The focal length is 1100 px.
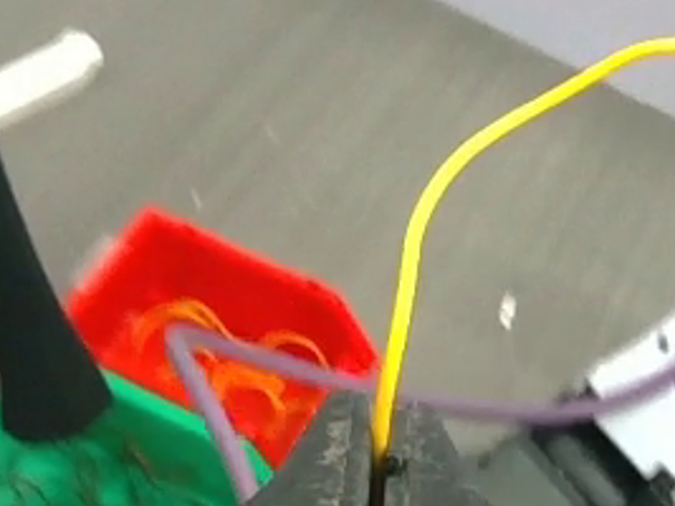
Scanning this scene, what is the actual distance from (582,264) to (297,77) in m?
0.29

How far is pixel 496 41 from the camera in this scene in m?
0.99

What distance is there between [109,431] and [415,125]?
1.256 ft

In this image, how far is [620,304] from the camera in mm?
827

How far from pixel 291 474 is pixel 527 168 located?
81.5cm

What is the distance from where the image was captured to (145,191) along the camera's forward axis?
32.94 inches

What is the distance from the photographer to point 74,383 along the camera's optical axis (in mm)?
503

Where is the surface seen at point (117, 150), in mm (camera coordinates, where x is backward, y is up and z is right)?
(-859, 79, -169)

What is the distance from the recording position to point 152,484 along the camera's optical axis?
681 mm

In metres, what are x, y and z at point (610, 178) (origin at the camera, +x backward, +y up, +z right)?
(-0.908, 0.062, 0.230)

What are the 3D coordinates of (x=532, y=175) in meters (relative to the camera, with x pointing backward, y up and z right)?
(-0.896, 0.063, 0.161)

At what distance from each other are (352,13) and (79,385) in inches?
22.62

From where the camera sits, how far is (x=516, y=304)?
814 mm

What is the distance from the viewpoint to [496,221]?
861mm

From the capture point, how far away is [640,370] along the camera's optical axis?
1.439ft

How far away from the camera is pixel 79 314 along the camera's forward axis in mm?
678
